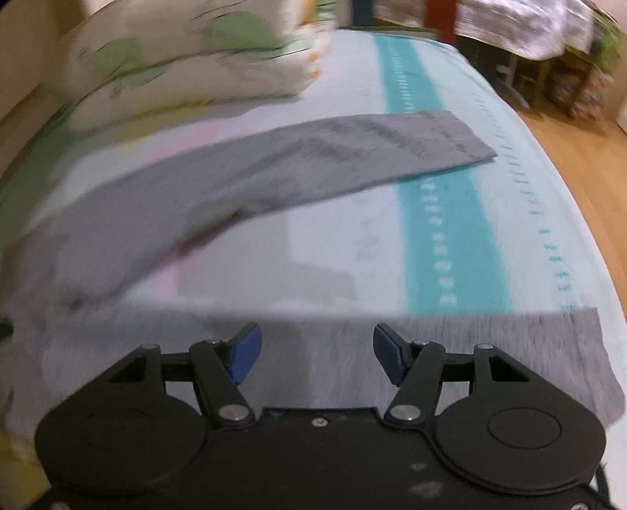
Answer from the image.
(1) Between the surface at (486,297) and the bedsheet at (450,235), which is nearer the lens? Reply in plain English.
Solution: Between the bedsheet at (450,235) and the surface at (486,297), the one that comes first in depth is the surface at (486,297).
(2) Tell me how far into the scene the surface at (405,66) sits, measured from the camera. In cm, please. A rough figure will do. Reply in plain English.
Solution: Along the camera's viewing axis, the surface at (405,66) is 52cm out.
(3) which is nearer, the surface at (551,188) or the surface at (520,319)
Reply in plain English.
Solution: In the depth comparison of the surface at (551,188) and the surface at (520,319), the closer one is the surface at (520,319).
